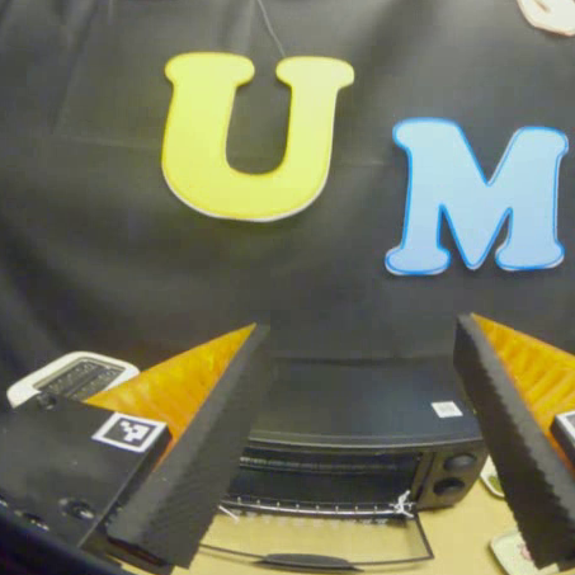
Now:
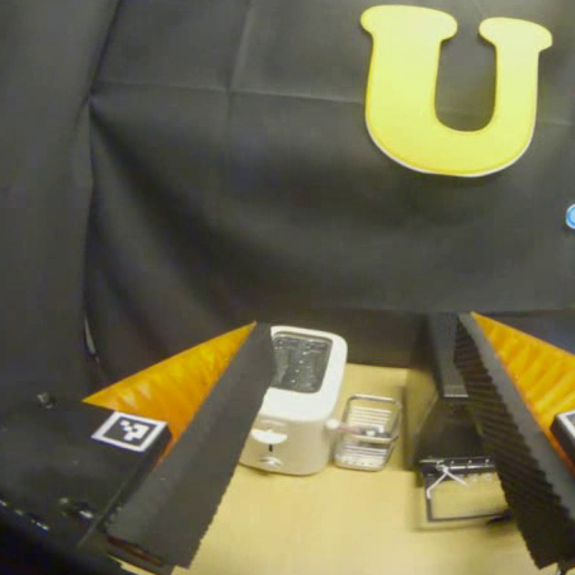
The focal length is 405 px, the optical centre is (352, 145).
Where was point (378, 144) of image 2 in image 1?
[174, 190]
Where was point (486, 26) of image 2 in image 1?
[284, 67]
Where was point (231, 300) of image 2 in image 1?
[70, 338]
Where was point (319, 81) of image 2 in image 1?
[133, 130]
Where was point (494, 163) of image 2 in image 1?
[288, 206]
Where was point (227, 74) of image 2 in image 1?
[53, 124]
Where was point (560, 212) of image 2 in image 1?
[379, 257]
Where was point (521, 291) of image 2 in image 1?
[340, 341]
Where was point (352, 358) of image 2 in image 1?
hidden
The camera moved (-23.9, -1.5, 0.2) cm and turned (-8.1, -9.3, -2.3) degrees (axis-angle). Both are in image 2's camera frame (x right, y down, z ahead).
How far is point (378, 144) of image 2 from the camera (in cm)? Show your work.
Same point in image 1: (174, 190)
Lens distortion: too large to triangulate
Estimated depth ≈ 67.2 cm
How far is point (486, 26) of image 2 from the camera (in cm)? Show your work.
Same point in image 1: (284, 67)
Lens distortion: too large to triangulate
Estimated depth ≈ 68.5 cm
